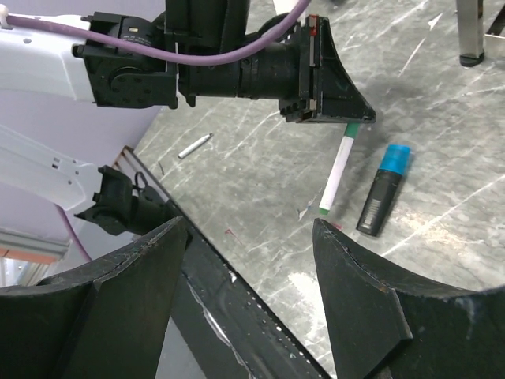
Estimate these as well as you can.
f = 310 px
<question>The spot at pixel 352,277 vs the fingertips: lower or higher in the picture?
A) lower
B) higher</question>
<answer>A)</answer>
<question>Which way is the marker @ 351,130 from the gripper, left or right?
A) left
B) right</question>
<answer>B)</answer>
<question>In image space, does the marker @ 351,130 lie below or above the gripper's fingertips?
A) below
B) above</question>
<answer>B)</answer>
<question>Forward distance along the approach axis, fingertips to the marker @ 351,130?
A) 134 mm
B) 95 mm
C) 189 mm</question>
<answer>C)</answer>
